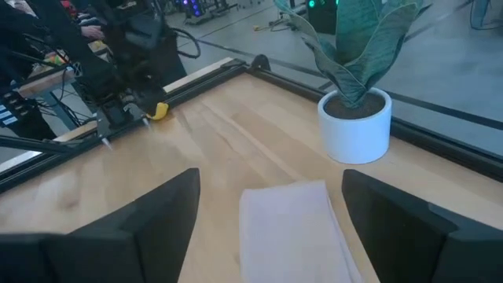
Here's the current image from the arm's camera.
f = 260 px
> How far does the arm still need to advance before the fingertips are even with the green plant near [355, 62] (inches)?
7.2
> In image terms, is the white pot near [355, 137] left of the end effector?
No
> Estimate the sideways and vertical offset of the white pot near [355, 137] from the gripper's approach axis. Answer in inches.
right: 4.7 / down: 2.2
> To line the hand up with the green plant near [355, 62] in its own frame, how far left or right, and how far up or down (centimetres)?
right: 9.5 / up: 3.9
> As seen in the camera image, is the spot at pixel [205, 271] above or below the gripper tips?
Below
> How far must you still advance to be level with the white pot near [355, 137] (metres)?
0.217
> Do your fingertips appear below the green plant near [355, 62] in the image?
Yes
